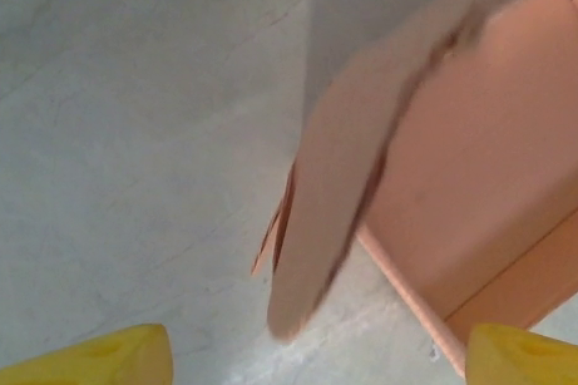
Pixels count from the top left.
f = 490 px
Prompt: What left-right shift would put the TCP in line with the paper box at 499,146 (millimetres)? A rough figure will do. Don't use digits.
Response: right: eighty-four millimetres

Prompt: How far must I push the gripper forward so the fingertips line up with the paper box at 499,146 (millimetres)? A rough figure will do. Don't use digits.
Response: one hundred thirty-nine millimetres

